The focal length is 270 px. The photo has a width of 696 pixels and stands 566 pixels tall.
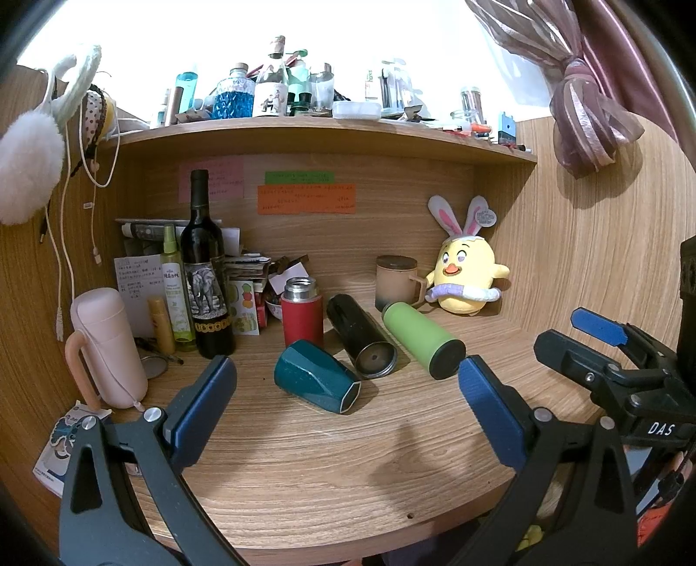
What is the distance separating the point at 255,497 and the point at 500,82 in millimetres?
916

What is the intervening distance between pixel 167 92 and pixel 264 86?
177mm

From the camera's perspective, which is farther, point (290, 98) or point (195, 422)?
point (290, 98)

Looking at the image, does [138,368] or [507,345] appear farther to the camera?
[507,345]

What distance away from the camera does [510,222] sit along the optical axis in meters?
0.506

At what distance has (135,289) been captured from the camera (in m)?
0.348

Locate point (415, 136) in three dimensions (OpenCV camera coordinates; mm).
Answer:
(97, -211, 337)

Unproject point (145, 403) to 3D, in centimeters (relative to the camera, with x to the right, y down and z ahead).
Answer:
(-27.8, 16.6, 25.8)

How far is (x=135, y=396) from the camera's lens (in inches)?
9.44

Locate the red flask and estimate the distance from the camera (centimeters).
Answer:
(302,316), 36.6 centimeters

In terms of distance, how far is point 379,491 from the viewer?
19.1cm

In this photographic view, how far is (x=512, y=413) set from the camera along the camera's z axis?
0.216ft

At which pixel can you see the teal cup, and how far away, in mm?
[316, 382], 284 mm

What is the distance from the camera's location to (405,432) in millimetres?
266

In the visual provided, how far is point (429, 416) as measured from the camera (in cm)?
28.8

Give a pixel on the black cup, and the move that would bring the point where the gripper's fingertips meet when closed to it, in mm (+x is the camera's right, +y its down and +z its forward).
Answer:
(361, 340), offset (19, 46, 235)

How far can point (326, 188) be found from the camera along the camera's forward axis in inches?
21.43

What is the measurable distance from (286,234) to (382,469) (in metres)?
0.473

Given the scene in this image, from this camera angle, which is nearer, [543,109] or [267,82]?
[267,82]

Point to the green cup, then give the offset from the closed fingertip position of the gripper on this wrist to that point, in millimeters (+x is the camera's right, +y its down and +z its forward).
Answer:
(422, 338), offset (110, 47, 245)

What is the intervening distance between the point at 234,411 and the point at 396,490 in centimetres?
21.1
